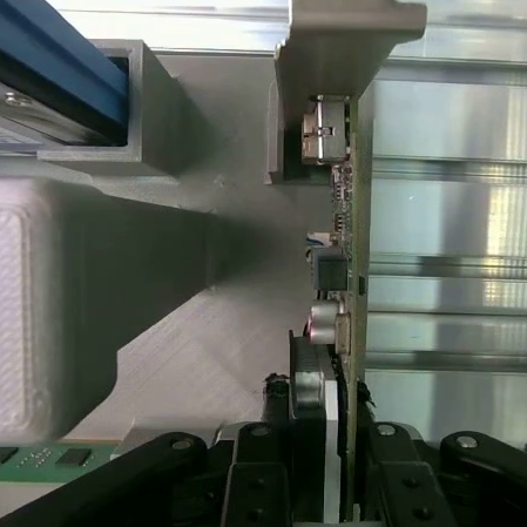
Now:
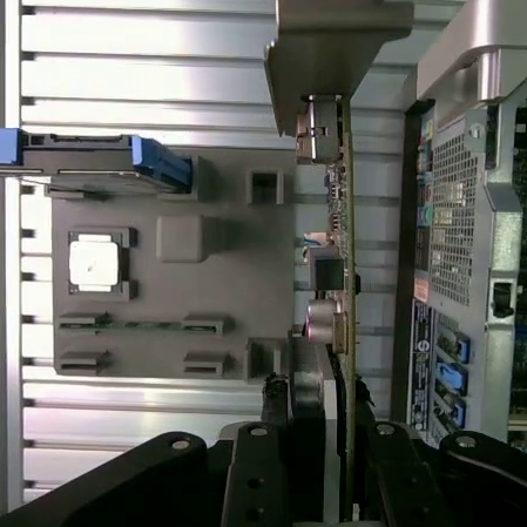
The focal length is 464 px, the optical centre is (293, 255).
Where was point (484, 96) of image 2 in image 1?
out of view
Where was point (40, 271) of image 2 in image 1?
out of view
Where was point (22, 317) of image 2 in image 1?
out of view
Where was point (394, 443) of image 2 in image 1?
on the gripper
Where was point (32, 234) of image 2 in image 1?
out of view
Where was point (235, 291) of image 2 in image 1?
[238, 374]
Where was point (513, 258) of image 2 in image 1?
out of view
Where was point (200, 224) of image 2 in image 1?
[37, 230]
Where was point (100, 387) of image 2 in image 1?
out of view
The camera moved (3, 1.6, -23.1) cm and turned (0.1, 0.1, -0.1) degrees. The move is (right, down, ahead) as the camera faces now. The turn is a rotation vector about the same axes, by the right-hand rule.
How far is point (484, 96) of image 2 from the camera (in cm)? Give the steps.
Match in image 1: out of view, so can't triangulate
Estimated depth: about 25.9 cm
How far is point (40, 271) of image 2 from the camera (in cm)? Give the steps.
Match in image 1: out of view, so can't triangulate
Estimated depth: about 42.6 cm
